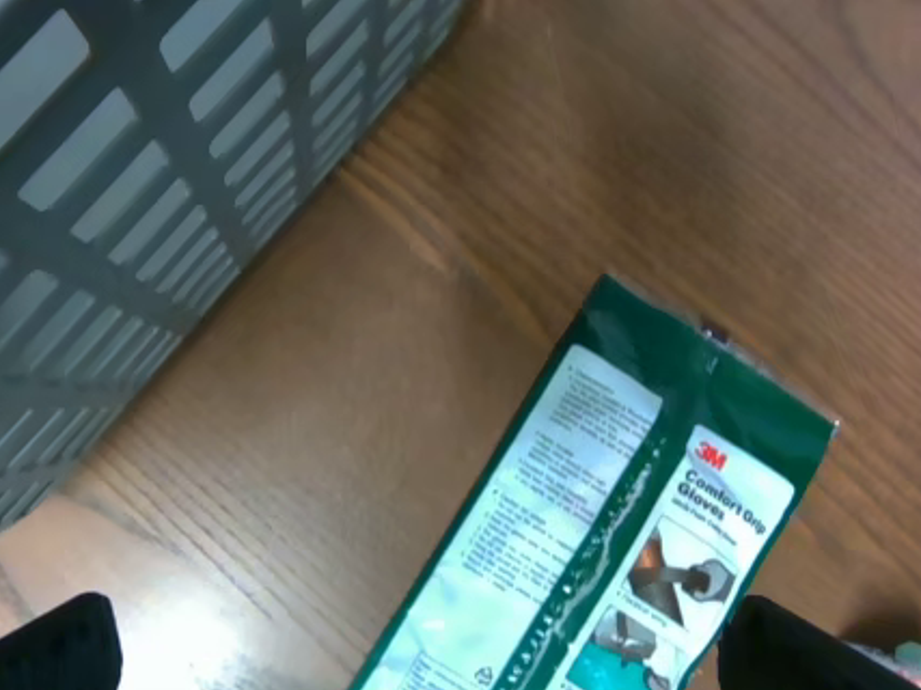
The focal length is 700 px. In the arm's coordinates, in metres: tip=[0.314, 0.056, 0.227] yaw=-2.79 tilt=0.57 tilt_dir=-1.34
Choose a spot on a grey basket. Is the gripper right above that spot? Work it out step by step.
Grey basket: at (52, 156)
Going straight down, the gripper lands at: (372, 515)
Error right in the image ≈ -0.060 m
Error up in the image ≈ 0.074 m
Image right, in the arm's axes = (cos(yaw), sin(yaw)) = (cos(-2.79), sin(-2.79)) = (-0.939, -0.344)
Image up, in the arm's axes = (-sin(yaw), cos(yaw)) = (0.344, -0.939)
Move = error right × image right + error up × image up = -0.060 × (-0.939, -0.344) + 0.074 × (0.344, -0.939) = (0.082, -0.049) m
Target = tip + move = (0.314, 0.056) + (0.082, -0.049) = (0.396, 0.007) m
Distance to move = √(0.082² + (-0.049)²) = 0.096 m
Lined up (within 0.02 m)? 0.096 ≥ 0.02, so no
